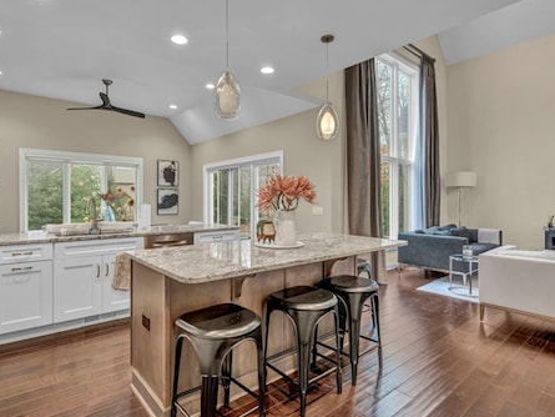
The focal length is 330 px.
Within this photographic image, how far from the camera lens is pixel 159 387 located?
6.43 ft

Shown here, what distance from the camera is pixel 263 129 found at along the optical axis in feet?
17.9

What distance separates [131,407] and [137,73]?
13.2 feet

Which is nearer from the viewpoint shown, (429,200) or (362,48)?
(362,48)

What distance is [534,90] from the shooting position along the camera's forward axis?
6.71 metres

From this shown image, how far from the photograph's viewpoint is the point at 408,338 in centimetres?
320

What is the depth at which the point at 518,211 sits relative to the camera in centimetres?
686

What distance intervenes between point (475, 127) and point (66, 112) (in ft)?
26.7

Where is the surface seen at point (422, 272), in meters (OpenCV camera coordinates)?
(2.52, 1.12, 6.03)

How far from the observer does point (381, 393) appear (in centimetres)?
230

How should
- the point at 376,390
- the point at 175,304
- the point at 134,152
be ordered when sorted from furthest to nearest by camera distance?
the point at 134,152 → the point at 376,390 → the point at 175,304

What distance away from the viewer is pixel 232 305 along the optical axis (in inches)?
75.7

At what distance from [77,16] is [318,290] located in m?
2.62

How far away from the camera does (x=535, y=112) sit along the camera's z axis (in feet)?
21.9

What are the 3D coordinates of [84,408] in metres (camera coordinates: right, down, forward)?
(-1.20, 1.24, 2.03)

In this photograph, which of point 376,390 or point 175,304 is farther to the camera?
point 376,390

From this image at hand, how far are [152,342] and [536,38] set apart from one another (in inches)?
334

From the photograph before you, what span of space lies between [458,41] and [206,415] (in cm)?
852

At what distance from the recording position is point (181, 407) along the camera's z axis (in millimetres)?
1819

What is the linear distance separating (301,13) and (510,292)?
3.22 m

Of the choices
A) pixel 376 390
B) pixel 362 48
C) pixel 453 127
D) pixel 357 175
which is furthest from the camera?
pixel 453 127

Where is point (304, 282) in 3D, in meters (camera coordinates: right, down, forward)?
(0.21, 0.58, 2.65)

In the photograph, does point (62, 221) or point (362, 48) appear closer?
point (362, 48)
